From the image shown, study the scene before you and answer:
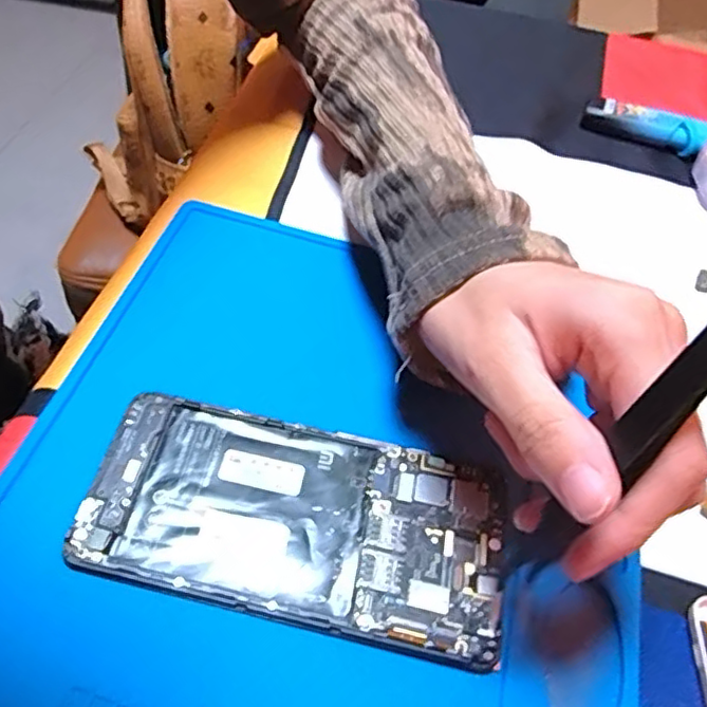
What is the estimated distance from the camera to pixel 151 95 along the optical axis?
0.611 metres

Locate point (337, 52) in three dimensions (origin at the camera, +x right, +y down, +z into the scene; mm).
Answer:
(-9, -146, 326)

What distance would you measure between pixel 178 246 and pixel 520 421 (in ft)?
0.675

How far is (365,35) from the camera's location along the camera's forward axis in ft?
1.029

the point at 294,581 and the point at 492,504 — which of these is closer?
the point at 294,581

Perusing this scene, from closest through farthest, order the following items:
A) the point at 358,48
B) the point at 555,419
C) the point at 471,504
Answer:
the point at 555,419 → the point at 471,504 → the point at 358,48

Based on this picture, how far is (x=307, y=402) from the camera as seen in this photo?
26.2cm

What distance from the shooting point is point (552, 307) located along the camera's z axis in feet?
0.612

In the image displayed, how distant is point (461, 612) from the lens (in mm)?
215

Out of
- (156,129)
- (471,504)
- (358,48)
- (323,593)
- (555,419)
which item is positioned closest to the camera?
(555,419)

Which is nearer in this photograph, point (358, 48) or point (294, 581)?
point (294, 581)

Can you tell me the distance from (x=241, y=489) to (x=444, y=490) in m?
0.074

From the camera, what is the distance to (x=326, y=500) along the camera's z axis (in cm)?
23.7

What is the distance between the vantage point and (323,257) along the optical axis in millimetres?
320

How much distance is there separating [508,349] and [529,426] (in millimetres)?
25

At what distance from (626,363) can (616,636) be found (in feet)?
0.355

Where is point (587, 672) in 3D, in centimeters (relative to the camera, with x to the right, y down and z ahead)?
(7.6, 10.5, 21.8)

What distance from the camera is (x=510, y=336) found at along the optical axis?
189 millimetres

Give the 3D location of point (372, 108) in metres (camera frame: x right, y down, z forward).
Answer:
(0.007, -0.106, 0.292)

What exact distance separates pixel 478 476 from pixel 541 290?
85mm

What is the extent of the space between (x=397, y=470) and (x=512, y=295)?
0.274 ft

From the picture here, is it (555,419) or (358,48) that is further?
(358,48)

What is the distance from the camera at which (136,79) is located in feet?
1.986
